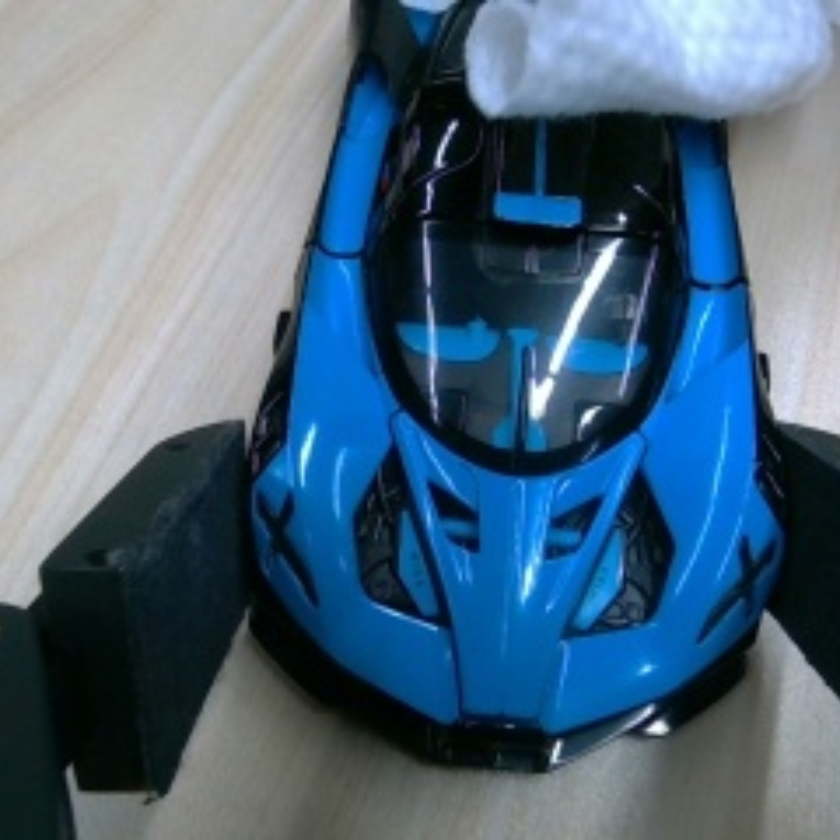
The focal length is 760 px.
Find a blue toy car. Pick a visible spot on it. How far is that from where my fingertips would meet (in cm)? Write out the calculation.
Where the fingertips would meet: pixel (502, 470), depth ≈ 11.4 cm
Blue toy car: pixel (516, 474), depth ≈ 9.1 cm
Ahead = object depth − fingertip depth = 9.1 − 11.4 = -2.3 cm
Right of the fingertips ≈ 0.0 cm
Down from the fingertips ≈ -0.1 cm
Straight-line distance = √(ahead² + right² + down²) = √((-2.3)² + 0.0² + (-0.1)²) = 2.3 cm
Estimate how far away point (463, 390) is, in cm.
8.7
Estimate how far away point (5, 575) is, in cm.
11.1
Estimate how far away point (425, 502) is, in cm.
8.2
